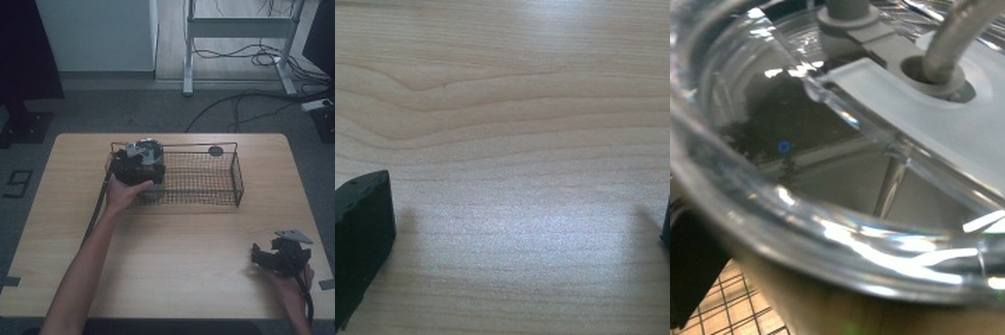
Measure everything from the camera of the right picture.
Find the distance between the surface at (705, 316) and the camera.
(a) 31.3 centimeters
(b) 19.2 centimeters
b
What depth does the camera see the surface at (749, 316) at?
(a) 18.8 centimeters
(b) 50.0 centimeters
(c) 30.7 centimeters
a
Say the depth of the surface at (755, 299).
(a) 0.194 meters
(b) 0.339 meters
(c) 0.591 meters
a
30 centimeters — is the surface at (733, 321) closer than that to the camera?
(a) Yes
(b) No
a
